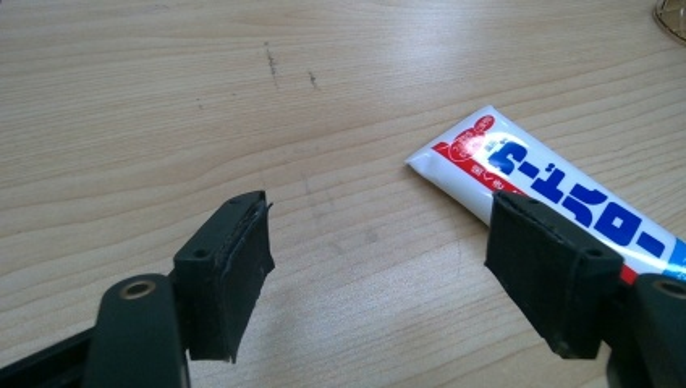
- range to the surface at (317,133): 18.4 centimeters
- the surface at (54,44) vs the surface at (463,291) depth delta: 6.1 centimeters
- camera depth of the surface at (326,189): 16.7 centimeters
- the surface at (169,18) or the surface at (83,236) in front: the surface at (83,236)
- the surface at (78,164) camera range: 16.6 centimeters
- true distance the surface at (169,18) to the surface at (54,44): 6.6 centimeters
